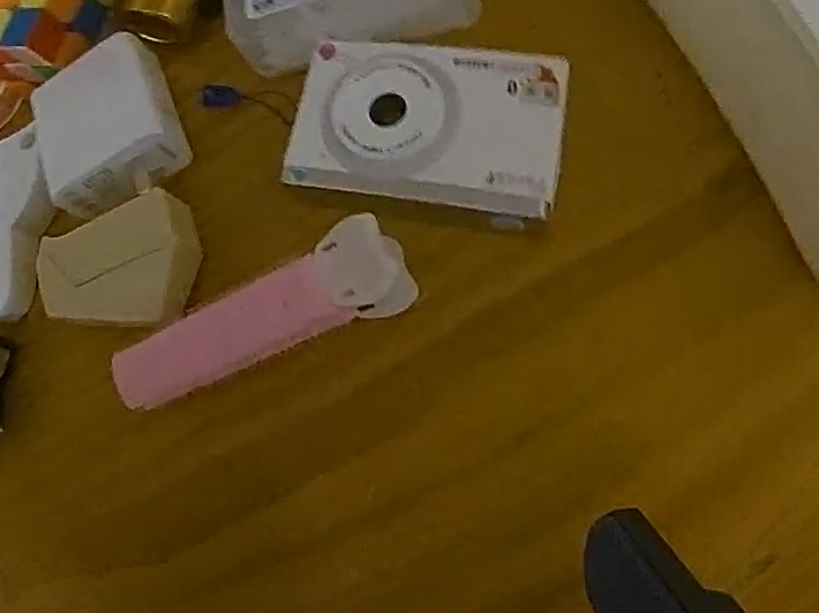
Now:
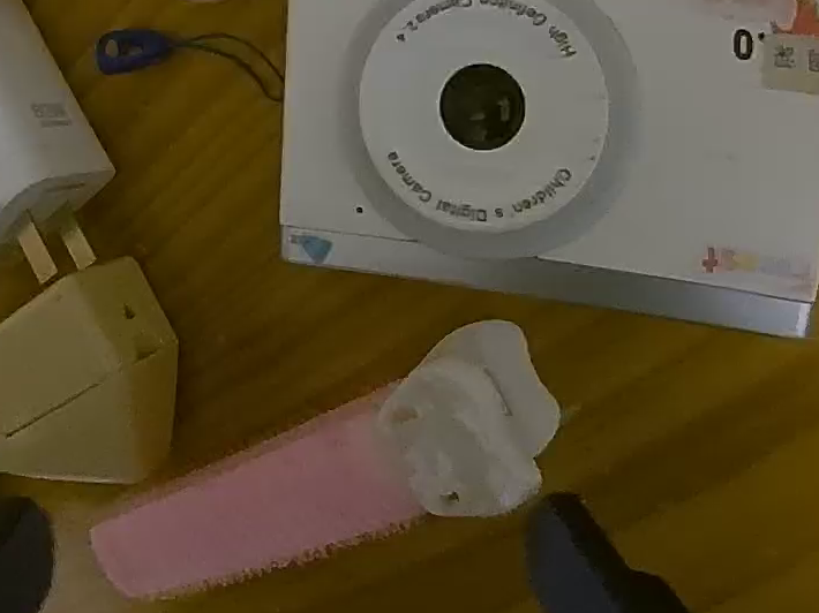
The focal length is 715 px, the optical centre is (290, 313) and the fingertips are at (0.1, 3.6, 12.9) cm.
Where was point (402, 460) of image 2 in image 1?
[326, 276]
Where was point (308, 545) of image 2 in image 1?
[262, 346]
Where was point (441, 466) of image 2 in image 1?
[347, 274]
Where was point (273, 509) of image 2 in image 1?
[245, 320]
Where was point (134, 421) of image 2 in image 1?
[168, 283]
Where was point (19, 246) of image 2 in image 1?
[130, 176]
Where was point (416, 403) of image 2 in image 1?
[338, 238]
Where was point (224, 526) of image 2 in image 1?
[211, 338]
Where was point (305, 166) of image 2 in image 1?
[301, 136]
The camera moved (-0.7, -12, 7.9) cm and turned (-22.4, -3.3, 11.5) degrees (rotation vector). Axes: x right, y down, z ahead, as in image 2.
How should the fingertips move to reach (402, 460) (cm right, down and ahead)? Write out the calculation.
In image 1: (326, 276)
Lens distortion: small
Corrected for the turn = (326, 276) rotated by (22.4, 3.3, -11.5) degrees = (334, -37)
Disparity in y = -37 - 460 = -497 px
Pixels from centre = -37 - 313 = -350 px
Depth = (focal length * move down - pixels from centre * move ahead) / disparity = (715 * (-12) - (-350) * 7.9) / (-497) = (-8580 - (-2765)) / (-497) = -5815 / (-497) = 11.7 cm
Right of the camera = (x - centre x) * depth / focal length = (402 - 290) * 11.7 / 715 = 1.8 cm
Down from the camera = (y - centre y) * depth / focal length = (460 - 313) * 11.7 / 715 = 2.4 cm
Offset = (right, down, depth) - fingertips = (1.8, 2.4, 11.7) - (0.1, 3.6, 12.9) = (1.7, -1.2, -1.2) cm
Between the fingers? maybe
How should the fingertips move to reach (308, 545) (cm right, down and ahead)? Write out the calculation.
In image 1: (262, 346)
Lens distortion: small
Corrected for the turn = (262, 346) rotated by (22.4, 3.3, -11.5) degrees = (281, 59)
Disparity in y = 59 - 545 = -486 px
Pixels from centre = 59 - 313 = -254 px
Depth = (focal length * move down - pixels from centre * move ahead) / disparity = (715 * (-12) - (-254) * 7.9) / (-486) = (-8580 - (-2006.6)) / (-486) = -6573.4 / (-486) = 13.5 cm
Right of the camera ~ 0.4 cm
Down from the camera ~ 4.6 cm
Offset = (right, down, depth) - fingertips = (0.4, 4.6, 13.5) - (0.1, 3.6, 12.9) = (0.3, 1.0, 0.6) cm
Between the fingers? maybe
